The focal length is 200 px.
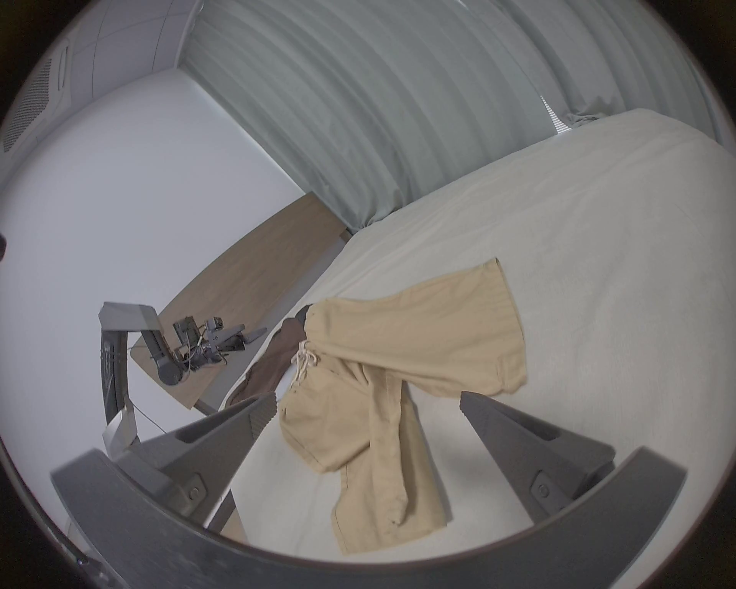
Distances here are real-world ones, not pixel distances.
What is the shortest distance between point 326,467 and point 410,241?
0.626 meters

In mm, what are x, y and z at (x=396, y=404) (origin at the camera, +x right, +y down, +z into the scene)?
(34, 131, 219)

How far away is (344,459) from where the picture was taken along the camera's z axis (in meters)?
0.214

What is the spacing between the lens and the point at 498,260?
302 millimetres

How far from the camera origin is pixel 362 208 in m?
1.320

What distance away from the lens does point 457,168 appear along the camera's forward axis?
0.892 m

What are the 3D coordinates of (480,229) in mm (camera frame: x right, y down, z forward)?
(261, -151, 410)

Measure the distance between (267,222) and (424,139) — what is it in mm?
1009

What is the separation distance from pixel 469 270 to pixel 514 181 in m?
0.417

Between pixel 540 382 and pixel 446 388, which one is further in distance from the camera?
pixel 446 388

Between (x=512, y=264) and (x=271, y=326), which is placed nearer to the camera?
(x=512, y=264)

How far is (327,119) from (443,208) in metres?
0.926

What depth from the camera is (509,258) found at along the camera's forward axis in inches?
11.32

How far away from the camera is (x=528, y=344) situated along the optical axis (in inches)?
7.05

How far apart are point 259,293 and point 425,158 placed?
1.154 meters

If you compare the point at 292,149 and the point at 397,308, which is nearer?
the point at 397,308

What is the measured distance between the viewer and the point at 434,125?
77.1 centimetres

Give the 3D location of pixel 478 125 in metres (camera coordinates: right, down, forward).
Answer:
(0.528, -0.806, 0.683)

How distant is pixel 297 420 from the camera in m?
0.332

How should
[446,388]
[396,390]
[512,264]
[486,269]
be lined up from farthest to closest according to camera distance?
[486,269] → [512,264] → [396,390] → [446,388]

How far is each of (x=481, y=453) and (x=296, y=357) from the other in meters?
0.424

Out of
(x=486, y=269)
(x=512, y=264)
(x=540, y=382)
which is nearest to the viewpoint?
(x=540, y=382)

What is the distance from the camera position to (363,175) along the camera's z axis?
1.142 m
